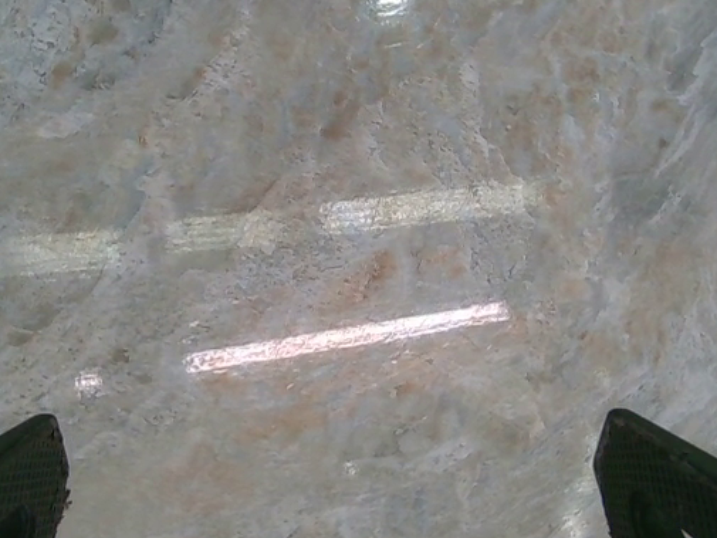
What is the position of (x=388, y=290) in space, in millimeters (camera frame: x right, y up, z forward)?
(12, -8, 228)

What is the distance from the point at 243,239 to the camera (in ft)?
0.653

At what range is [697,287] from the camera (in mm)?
286

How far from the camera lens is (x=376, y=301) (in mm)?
228

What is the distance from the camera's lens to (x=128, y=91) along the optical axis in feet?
0.547

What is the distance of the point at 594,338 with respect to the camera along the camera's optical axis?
27.7 centimetres

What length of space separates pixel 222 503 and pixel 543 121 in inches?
8.27

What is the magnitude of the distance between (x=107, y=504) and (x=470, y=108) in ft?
0.707

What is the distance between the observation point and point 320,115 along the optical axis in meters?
0.190

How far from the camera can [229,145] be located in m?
0.184

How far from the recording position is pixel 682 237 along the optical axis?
0.882 ft

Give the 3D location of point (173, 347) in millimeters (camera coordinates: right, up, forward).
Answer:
(-70, -29, 207)

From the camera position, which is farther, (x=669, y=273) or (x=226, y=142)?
(x=669, y=273)

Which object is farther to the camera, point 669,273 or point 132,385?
point 669,273

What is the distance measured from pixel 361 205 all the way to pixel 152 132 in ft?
0.256

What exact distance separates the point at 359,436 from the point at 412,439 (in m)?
0.027

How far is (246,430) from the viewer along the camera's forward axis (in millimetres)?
233

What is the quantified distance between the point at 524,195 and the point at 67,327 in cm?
18.2

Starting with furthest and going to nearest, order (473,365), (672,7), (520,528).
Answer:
(520,528) → (473,365) → (672,7)

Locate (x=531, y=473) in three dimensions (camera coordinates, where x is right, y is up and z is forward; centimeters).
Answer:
(9.2, -10.9, 30.4)

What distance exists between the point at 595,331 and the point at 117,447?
22.2cm

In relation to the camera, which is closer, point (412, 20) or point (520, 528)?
point (412, 20)

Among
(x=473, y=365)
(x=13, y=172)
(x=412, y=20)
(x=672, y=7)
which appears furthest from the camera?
(x=473, y=365)
